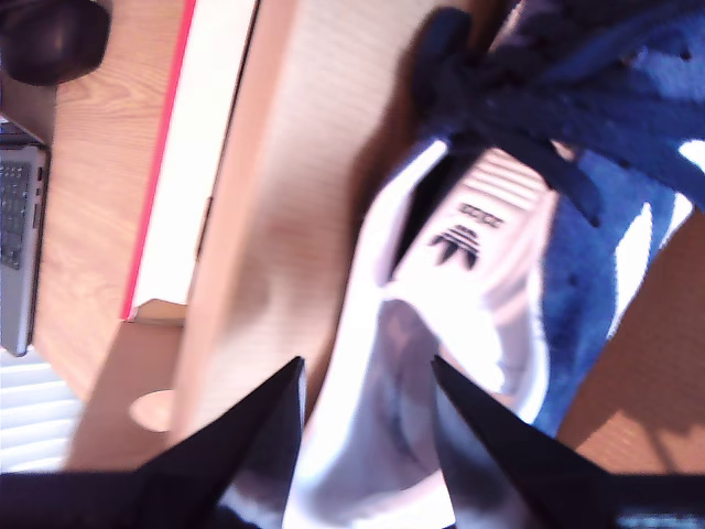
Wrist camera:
Question: Figure out whether the laptop at (17, 244) or the spot at pixel (101, 236) is nearer the camera.
Answer: The spot at pixel (101, 236) is nearer.

Question: The spot at pixel (260, 430) — depth? Answer in millimeters.
Answer: Depth: 92 millimetres.

Question: I wonder if the spot at pixel (663, 411) is further away from the camera than the spot at pixel (463, 274). True or false?
Answer: true

